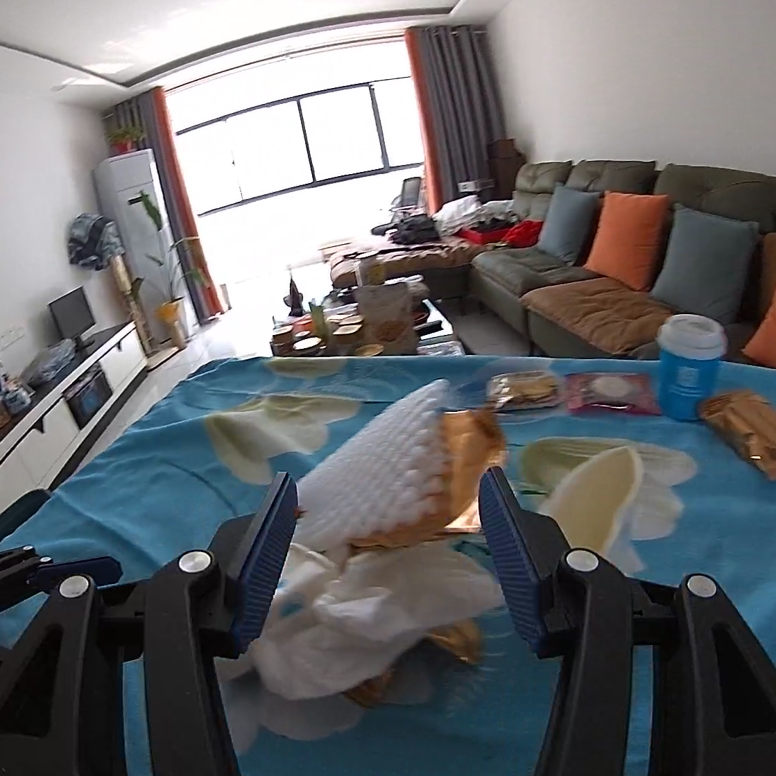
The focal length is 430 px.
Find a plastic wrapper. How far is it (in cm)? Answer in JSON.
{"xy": [512, 392], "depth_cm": 36.1}
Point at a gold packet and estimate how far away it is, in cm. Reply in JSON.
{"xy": [743, 429], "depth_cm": 23.3}
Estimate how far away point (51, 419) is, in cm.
163.9
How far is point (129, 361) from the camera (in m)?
2.560
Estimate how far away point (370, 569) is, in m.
0.159
